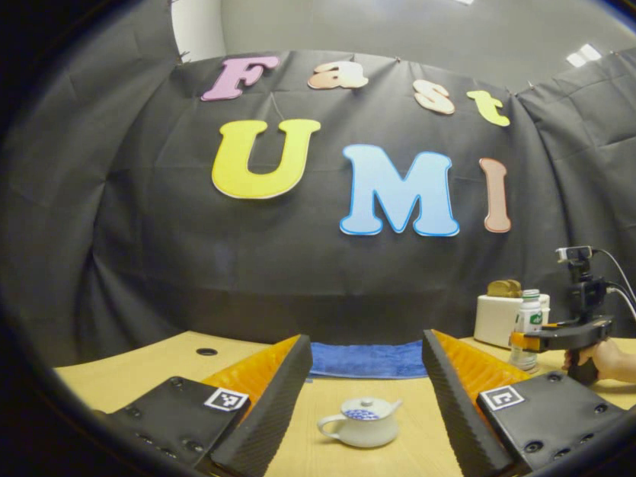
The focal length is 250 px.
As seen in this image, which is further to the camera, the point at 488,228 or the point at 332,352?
the point at 488,228

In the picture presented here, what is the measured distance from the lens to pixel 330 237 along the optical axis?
690mm

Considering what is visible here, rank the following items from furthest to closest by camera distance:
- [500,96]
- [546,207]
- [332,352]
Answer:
[500,96]
[546,207]
[332,352]

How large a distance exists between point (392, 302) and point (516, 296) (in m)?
0.364

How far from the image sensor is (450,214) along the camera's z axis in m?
0.692

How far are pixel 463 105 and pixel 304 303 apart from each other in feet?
3.830

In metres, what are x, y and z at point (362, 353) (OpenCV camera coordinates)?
(0.098, 0.329, 0.538)

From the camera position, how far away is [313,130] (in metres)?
0.774

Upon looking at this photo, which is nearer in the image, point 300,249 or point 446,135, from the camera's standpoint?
point 300,249

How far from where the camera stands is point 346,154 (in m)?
0.741

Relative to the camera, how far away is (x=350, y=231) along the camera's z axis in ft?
2.247

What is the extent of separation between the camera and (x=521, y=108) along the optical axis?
798 millimetres

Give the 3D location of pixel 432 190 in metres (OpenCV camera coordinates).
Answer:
(0.366, -0.177, 0.710)

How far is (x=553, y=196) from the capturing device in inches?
24.86

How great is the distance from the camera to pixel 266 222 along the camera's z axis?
0.700 metres

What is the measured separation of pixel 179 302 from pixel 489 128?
1.466 m

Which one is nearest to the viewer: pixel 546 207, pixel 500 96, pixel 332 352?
pixel 332 352

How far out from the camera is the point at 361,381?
43.2cm

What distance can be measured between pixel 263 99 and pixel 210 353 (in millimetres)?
1004

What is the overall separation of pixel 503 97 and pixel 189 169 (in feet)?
5.316

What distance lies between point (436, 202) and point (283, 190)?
1.578 feet

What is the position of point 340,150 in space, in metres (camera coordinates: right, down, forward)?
(0.068, -0.331, 0.757)

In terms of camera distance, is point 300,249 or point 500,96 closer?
point 300,249
